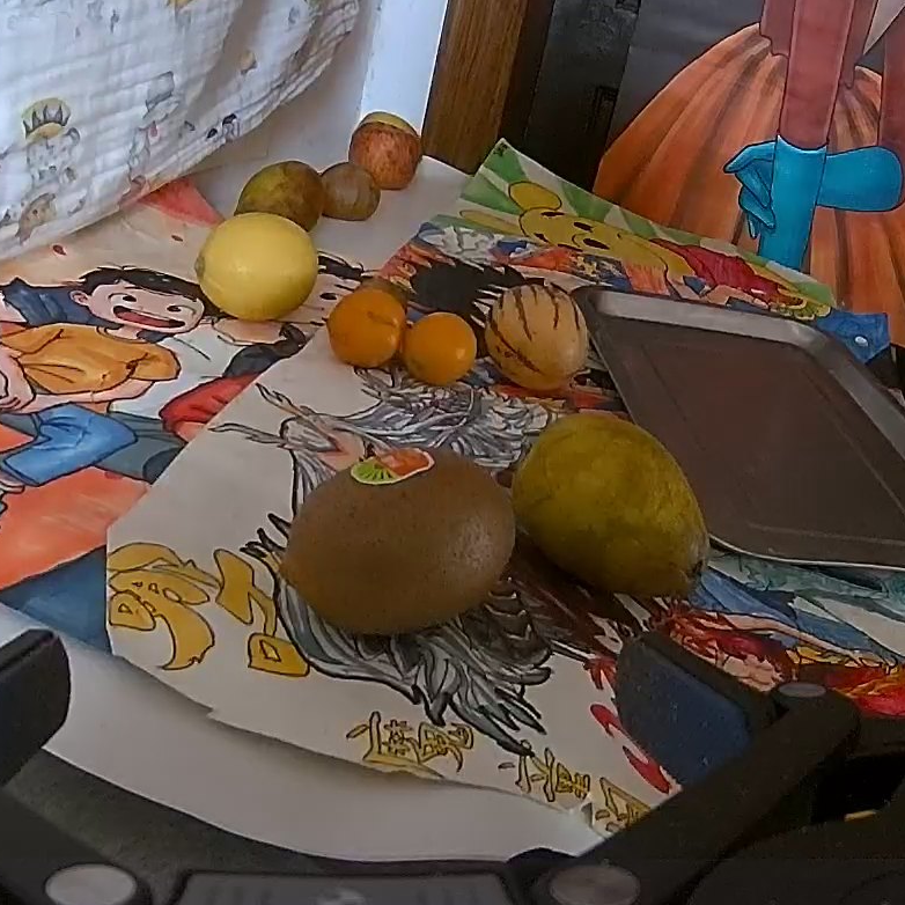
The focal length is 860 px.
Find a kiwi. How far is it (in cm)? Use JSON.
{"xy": [383, 559], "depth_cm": 21.7}
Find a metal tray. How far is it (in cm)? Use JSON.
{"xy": [801, 460], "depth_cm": 40.1}
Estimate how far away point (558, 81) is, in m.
0.962
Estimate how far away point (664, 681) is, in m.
0.117
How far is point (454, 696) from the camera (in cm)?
21.3
